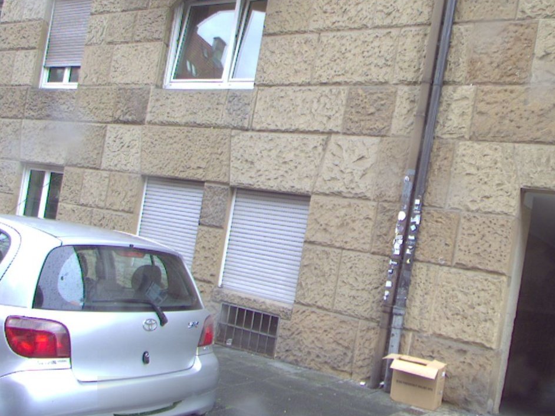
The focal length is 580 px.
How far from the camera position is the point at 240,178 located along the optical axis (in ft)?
27.2

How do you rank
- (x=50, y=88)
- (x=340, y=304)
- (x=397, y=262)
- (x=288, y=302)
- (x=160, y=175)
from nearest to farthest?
(x=397, y=262) → (x=340, y=304) → (x=288, y=302) → (x=160, y=175) → (x=50, y=88)

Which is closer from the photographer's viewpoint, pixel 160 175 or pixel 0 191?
pixel 160 175

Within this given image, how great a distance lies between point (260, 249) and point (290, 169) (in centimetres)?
116

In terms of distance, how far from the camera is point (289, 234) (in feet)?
25.6

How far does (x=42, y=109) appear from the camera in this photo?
11.4 metres

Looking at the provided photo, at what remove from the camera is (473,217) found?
20.5ft

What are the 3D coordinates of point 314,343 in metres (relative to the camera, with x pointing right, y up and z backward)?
(0.47, -1.65, -7.22)

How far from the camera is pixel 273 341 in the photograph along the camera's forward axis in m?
7.82

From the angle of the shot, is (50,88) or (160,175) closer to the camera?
(160,175)

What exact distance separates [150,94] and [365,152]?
4.14 m

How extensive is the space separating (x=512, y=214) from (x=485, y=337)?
1.30 meters

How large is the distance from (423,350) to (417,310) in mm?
443

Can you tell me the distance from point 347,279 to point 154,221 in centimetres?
369

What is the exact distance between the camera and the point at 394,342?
641 cm

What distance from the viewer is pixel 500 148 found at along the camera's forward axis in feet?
20.2

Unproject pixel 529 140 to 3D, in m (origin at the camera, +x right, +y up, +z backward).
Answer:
(2.68, 0.69, -6.01)

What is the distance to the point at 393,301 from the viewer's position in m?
6.55

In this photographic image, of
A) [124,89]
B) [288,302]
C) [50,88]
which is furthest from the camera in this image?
[50,88]

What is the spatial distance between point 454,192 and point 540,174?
37.2 inches

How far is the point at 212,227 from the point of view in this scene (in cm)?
853

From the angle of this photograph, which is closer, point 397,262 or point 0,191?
point 397,262

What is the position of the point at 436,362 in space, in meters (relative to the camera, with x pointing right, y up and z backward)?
(1.74, -1.62, -6.14)
